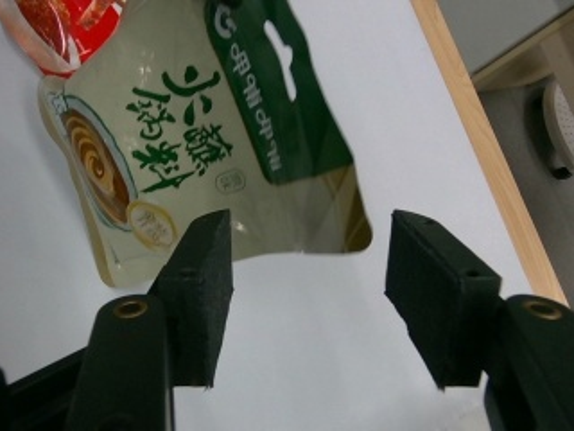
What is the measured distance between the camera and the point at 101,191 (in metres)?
0.20

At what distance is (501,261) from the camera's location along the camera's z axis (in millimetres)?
400

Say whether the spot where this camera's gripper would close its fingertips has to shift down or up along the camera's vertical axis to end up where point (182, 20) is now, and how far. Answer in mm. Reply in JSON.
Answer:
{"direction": "up", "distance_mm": 84}

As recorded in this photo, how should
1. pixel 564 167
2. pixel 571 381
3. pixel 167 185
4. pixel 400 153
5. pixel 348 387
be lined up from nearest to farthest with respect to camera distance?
pixel 571 381, pixel 167 185, pixel 348 387, pixel 400 153, pixel 564 167

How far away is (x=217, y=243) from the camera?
3.52 inches

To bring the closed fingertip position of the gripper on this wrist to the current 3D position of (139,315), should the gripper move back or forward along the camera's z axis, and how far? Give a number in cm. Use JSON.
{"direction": "back", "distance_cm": 4.6}

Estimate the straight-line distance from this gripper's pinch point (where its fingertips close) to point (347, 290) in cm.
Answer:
20.2

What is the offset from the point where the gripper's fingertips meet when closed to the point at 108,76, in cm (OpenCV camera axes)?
(-8.7, -7.1, 6.0)

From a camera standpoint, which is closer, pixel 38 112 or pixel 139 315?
pixel 139 315

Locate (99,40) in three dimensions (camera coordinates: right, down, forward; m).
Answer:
(-0.123, -0.115, 0.251)

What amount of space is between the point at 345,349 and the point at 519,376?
239 mm

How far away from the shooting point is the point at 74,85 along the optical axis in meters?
0.18

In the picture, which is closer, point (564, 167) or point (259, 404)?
point (259, 404)

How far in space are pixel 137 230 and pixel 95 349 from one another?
0.499ft

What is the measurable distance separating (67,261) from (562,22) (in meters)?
1.47

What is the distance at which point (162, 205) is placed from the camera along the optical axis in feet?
0.61

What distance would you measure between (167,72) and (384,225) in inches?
9.23

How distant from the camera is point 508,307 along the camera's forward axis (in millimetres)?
70

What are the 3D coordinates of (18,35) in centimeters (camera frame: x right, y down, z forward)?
(-16.6, -11.1, 23.5)

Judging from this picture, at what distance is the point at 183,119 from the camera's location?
6.56 inches

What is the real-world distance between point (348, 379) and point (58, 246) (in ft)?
0.70

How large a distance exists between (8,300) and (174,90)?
0.15m

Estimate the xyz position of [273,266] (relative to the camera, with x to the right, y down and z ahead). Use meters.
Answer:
(-0.010, 0.037, 0.280)

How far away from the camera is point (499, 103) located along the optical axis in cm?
160.8

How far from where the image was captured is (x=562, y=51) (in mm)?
1192

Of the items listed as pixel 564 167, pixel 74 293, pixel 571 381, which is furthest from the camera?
pixel 564 167

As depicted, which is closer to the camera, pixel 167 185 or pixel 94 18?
pixel 167 185
